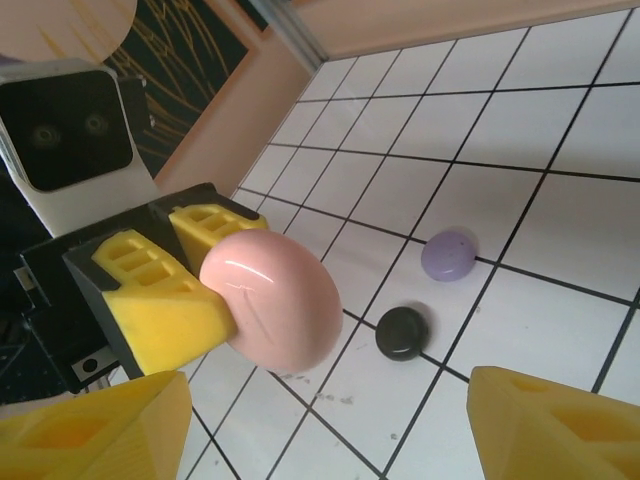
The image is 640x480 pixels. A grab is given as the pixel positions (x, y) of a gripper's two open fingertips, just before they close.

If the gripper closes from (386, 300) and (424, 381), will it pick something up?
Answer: Yes

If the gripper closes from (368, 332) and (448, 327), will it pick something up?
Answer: Yes

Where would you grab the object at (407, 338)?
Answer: [[382, 368], [427, 304]]

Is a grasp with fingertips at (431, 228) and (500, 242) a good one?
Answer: No

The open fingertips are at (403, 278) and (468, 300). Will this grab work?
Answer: No

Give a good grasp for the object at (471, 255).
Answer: [[419, 283], [481, 235]]

